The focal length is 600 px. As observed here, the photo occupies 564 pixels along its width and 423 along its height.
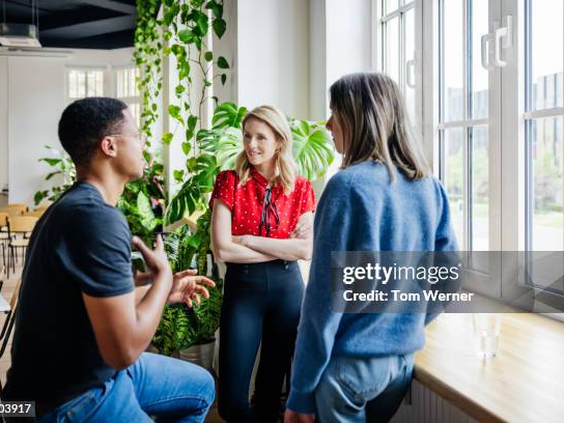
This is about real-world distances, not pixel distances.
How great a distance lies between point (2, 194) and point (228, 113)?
37.9ft

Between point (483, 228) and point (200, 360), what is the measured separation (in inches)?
87.4

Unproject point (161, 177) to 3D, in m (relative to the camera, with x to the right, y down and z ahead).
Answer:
(-1.59, -0.44, 7.81)

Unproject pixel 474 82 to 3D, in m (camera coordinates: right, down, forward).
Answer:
(0.81, -0.54, 2.52)

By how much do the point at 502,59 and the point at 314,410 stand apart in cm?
153

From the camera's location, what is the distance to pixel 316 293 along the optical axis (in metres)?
1.39

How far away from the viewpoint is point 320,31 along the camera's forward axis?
134 inches

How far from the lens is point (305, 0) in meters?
3.59

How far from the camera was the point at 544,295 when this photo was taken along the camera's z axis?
6.93ft

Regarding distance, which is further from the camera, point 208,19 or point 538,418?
point 208,19

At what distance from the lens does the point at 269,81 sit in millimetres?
3568

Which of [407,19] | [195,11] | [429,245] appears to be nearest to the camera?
[429,245]

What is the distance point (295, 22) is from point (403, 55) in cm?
79

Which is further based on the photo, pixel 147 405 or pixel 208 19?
pixel 208 19

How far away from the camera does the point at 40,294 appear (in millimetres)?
1441

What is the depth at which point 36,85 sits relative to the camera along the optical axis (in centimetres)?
1287

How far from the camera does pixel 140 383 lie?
176 centimetres

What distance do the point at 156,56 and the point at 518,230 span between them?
6.97m

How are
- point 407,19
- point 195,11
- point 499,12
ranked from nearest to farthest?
point 499,12
point 407,19
point 195,11

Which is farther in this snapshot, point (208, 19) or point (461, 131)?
point (208, 19)

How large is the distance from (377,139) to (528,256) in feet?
3.59

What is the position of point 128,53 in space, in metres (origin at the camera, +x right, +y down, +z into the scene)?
(-3.36, -3.45, 12.94)

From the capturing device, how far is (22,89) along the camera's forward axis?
12.8 m
